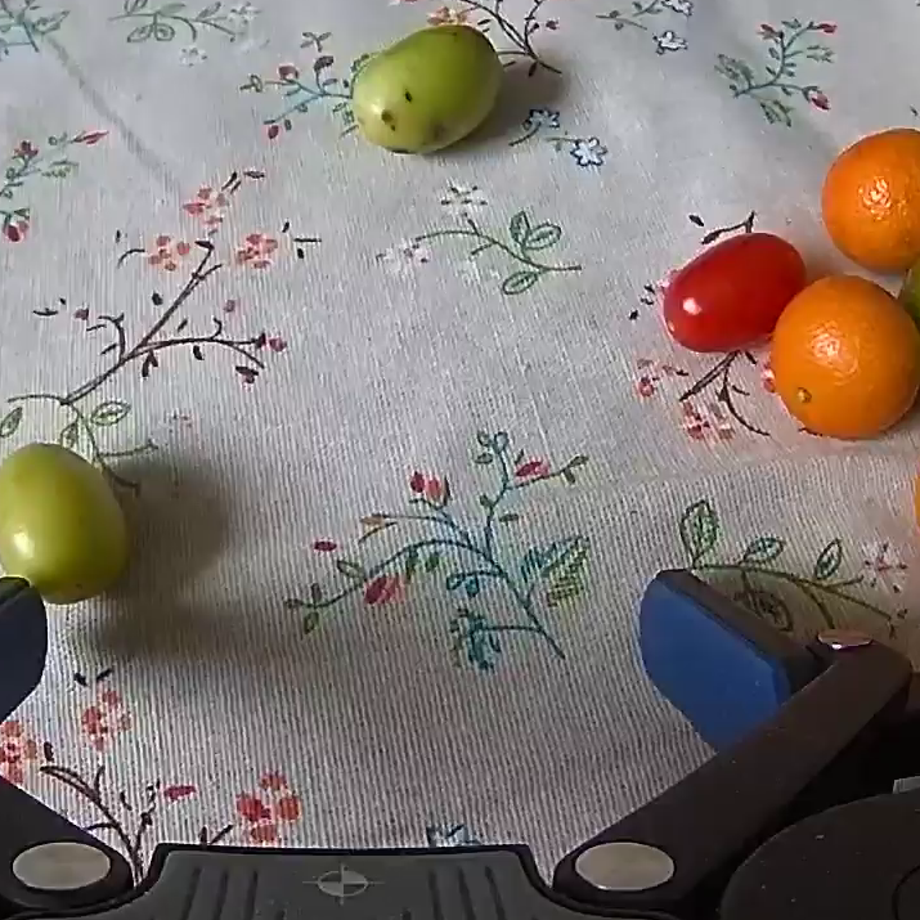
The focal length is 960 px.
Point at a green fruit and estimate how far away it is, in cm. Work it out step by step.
Pixel: (54, 514)
Endpoints: (50, 443), (65, 602)
Apparent size = √((65 − 50)² + (602 − 443)²) = 160 px
True size ≈ 2.8 cm
Distance from the camera = focal length × true size ÷ apparent size = 960 × 2.8 ÷ 160 = 16.8 cm
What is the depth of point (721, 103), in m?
0.214
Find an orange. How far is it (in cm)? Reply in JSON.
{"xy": [847, 345], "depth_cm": 15.0}
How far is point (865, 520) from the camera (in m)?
0.154
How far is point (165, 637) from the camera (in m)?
0.158
